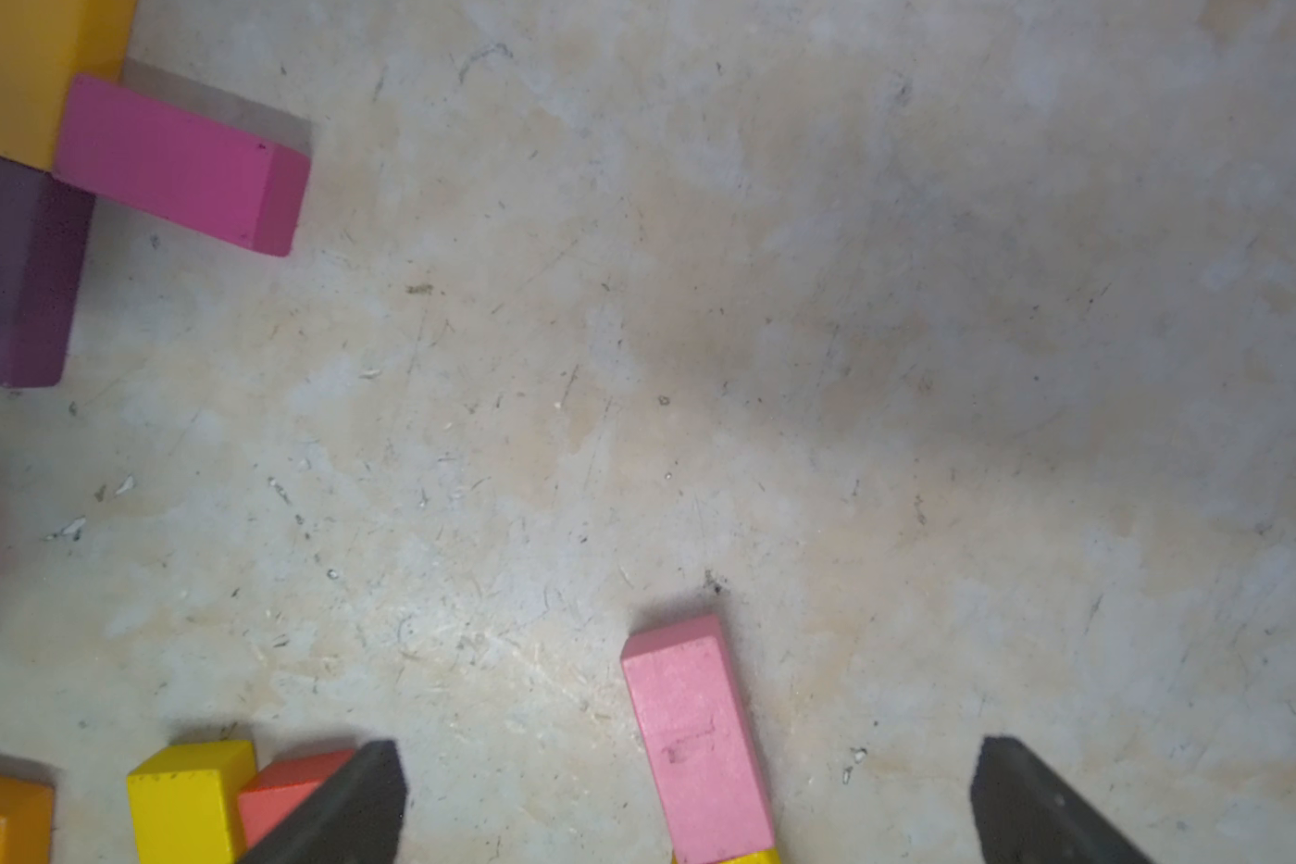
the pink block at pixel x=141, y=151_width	3 centimetres
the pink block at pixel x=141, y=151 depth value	17 centimetres
